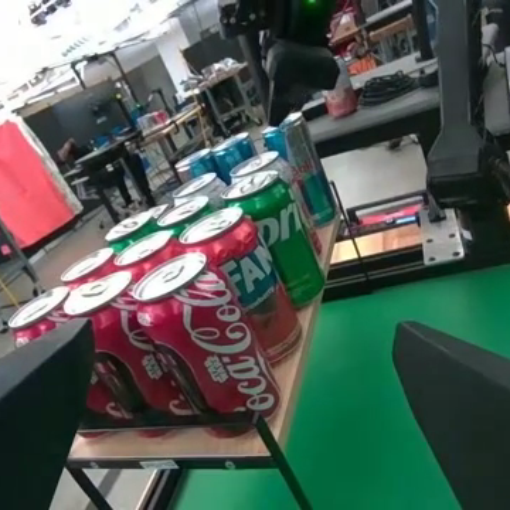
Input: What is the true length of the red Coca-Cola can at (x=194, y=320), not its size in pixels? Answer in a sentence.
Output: The real-world length of the red Coca-Cola can at (x=194, y=320) comes to approximately 10.8 centimeters.
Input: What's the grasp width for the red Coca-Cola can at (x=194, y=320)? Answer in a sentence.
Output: The width across the red Coca-Cola can at (x=194, y=320) works out to 6.1 centimeters.
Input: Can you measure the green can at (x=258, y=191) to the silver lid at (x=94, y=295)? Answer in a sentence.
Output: Measured point to point, the green can at (x=258, y=191) and the silver lid at (x=94, y=295) are 16.0 centimeters apart.
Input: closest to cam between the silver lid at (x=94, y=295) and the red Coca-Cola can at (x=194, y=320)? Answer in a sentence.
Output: Of the two, the silver lid at (x=94, y=295) and the red Coca-Cola can at (x=194, y=320), the one nearest the camera is the red Coca-Cola can.
